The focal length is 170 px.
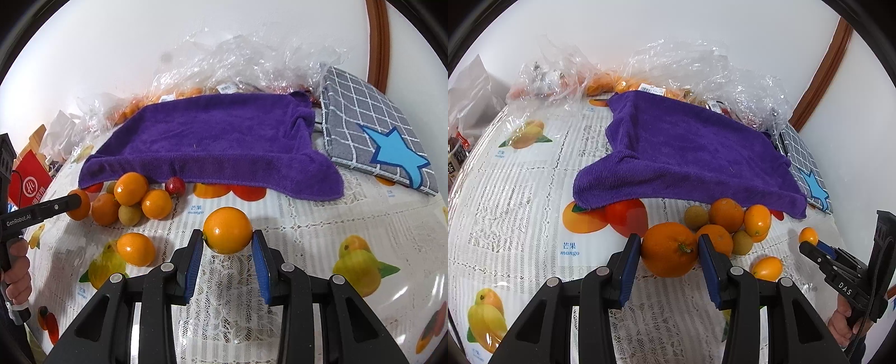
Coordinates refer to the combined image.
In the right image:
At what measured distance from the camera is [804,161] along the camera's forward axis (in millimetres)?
416

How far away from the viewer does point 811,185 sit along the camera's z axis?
14.24 inches

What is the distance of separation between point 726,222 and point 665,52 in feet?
1.290

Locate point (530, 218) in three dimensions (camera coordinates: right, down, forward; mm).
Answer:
(-130, 22, 121)

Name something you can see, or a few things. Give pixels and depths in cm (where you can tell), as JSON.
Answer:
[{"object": "fruit-printed lace cloth", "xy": [518, 196]}, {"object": "large orange", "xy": [669, 250], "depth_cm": 10.4}, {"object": "purple towel", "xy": [689, 160], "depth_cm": 24.3}]

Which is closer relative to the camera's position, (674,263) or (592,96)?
(674,263)

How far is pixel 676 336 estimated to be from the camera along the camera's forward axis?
0.104m

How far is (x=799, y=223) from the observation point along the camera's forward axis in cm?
26.3

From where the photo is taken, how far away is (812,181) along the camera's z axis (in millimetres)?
377

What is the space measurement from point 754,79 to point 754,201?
318 mm

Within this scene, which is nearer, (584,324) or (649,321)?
(584,324)

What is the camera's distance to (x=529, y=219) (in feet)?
0.394

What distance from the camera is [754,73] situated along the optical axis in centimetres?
30.4

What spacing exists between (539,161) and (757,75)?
46.2 cm

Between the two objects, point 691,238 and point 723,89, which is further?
point 723,89

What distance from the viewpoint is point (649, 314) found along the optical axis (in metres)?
0.113

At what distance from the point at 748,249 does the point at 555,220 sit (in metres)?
0.197

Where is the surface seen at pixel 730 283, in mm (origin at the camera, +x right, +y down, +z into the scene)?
(30, 43, 71)
